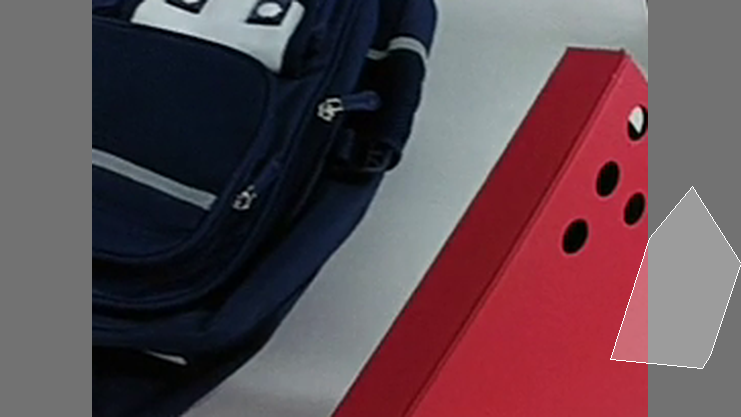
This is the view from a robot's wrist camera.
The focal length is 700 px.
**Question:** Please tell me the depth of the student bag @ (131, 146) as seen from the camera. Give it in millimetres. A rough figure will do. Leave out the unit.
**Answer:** 363

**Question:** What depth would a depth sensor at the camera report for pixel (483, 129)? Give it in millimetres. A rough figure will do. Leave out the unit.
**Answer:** 515

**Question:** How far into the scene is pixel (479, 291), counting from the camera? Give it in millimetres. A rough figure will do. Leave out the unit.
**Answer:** 142

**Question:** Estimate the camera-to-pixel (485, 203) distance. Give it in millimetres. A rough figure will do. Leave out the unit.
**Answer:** 152

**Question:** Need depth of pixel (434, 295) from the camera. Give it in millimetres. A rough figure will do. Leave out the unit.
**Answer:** 151

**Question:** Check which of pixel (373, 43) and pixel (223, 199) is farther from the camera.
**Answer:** pixel (373, 43)

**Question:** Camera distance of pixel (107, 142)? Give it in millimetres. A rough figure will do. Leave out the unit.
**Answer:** 362

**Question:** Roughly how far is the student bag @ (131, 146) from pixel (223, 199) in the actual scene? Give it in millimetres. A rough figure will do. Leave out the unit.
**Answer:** 61

